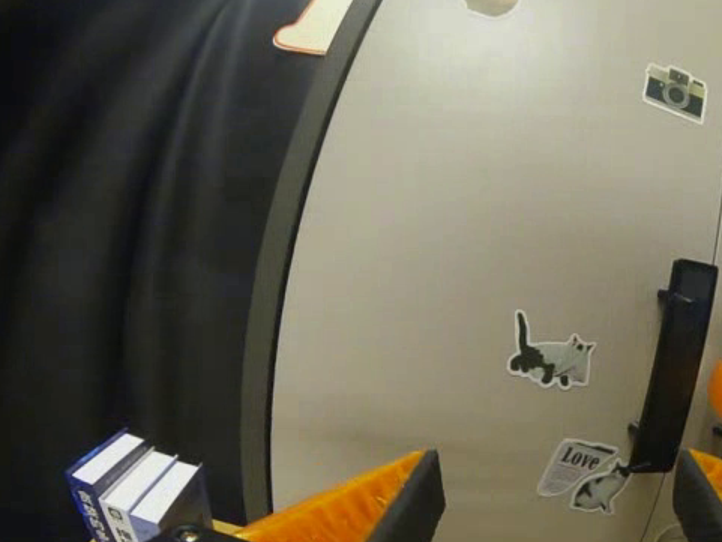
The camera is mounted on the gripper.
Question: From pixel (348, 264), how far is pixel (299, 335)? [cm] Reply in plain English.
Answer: Roughly 5.1 centimeters in a straight line.

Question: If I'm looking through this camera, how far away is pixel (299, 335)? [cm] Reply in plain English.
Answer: About 26.1 centimeters from the camera.

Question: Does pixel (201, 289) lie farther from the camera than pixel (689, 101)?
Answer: yep

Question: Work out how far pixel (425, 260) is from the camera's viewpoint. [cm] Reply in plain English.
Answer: The camera is 25.6 centimeters from pixel (425, 260).

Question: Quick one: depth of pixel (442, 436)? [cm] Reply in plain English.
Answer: 25.8 centimeters.

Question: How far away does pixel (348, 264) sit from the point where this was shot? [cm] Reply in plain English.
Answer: Around 25.9 centimeters.

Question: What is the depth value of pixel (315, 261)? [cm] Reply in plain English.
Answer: Estimated at 25.9 centimeters.

